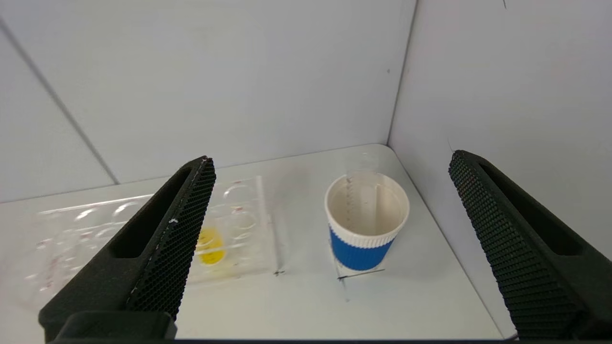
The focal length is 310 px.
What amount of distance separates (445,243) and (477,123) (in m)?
0.15

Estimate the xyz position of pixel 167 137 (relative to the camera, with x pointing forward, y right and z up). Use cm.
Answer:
(39.7, -18.0, 4.9)

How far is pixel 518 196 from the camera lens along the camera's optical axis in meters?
0.10

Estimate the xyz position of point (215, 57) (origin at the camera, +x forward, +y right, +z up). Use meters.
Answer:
(0.336, -0.100, 0.129)

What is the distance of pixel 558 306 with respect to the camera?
2.72 inches

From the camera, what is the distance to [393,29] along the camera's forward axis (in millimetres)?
355

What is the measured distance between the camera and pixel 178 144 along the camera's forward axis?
0.41 meters

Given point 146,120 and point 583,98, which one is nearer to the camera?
point 583,98

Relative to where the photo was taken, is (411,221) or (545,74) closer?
(545,74)

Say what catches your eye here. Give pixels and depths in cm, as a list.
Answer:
- blue-and-white paper cup (365, 222): 31.5 cm

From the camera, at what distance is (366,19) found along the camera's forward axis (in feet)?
1.11

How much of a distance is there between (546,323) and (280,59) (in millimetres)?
338

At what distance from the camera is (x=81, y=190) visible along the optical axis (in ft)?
1.41

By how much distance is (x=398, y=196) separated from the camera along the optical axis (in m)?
0.30

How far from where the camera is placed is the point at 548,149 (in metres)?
0.22

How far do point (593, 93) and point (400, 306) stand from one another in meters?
0.23

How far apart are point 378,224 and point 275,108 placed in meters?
0.20

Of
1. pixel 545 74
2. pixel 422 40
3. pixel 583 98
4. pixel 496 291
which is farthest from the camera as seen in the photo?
pixel 422 40
